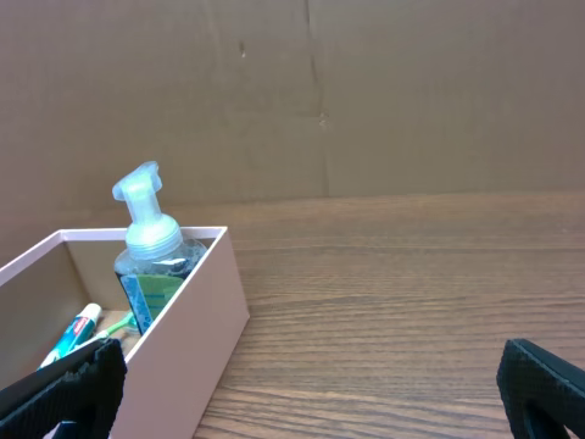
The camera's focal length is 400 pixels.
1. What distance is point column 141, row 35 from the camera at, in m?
0.579 m.
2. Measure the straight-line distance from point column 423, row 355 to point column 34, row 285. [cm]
35.9 cm.
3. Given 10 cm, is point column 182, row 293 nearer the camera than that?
No.
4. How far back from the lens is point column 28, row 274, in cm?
37.1 cm.
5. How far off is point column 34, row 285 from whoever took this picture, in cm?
37.7 cm.
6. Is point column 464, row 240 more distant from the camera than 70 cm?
No.
